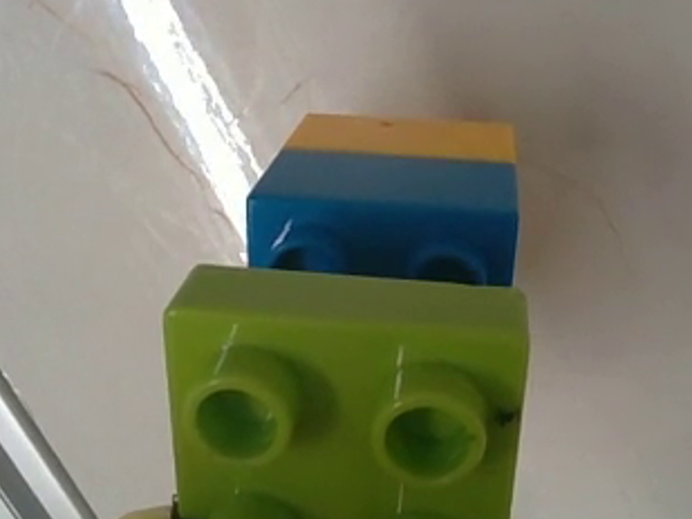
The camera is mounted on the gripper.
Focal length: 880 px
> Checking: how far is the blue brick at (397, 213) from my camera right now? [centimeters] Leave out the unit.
10.3
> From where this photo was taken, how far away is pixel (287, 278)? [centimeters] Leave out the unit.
8.3
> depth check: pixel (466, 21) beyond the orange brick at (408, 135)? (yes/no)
yes
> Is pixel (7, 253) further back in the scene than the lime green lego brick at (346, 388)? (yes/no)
yes
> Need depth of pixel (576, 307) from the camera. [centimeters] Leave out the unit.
18.5
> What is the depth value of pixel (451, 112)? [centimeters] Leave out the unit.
17.2
